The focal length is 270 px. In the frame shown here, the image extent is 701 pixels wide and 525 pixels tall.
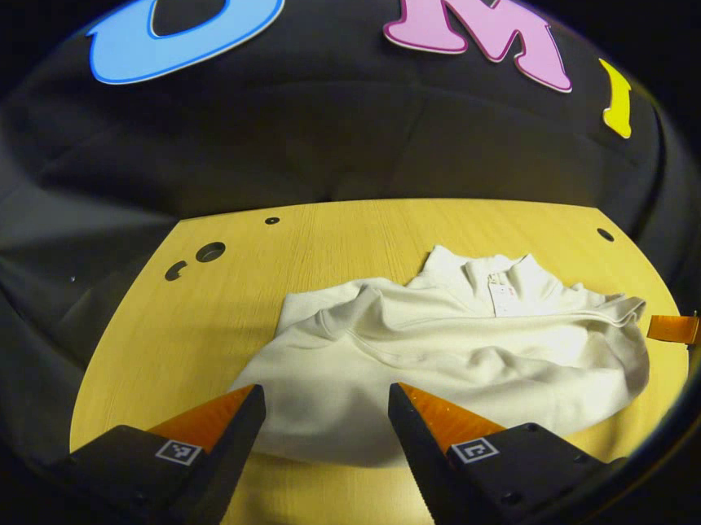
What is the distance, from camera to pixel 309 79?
9.31 inches

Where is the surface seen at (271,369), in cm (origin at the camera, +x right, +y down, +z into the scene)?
(-6.1, 9.6, 18.3)

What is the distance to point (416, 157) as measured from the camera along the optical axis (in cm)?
37.9

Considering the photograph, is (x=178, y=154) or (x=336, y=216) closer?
(x=178, y=154)

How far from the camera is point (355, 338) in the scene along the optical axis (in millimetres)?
223

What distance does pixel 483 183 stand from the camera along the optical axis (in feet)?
1.424

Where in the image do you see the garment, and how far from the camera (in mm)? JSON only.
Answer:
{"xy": [456, 359], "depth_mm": 211}

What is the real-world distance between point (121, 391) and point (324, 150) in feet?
1.503

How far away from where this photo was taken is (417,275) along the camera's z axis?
30.7cm

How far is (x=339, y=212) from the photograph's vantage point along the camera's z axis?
0.448 metres

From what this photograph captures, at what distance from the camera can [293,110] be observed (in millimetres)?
279

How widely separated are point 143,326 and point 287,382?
0.777 feet

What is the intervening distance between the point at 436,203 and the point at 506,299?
0.269 metres

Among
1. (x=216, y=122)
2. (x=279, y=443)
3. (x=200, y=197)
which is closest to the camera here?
(x=279, y=443)

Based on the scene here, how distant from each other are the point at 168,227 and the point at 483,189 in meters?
0.641

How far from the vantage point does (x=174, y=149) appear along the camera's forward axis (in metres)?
0.284

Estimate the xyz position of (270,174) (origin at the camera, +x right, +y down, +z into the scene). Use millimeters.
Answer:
(-126, -163, 385)

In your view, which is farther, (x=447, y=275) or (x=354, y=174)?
(x=354, y=174)

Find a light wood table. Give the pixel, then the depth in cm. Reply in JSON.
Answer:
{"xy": [169, 343], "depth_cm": 23.8}
